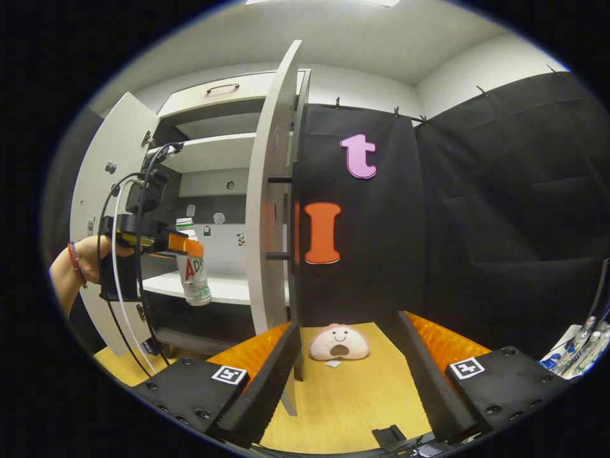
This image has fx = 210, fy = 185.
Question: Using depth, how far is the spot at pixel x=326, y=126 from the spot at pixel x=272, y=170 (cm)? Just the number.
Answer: 95.5

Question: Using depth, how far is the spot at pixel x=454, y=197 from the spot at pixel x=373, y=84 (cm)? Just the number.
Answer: 178.3

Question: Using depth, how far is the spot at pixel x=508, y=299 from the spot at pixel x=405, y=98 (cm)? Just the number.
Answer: 230.2

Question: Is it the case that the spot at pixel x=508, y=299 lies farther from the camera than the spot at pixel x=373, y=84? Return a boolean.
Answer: false

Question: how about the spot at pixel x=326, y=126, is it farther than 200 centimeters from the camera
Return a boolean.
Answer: false

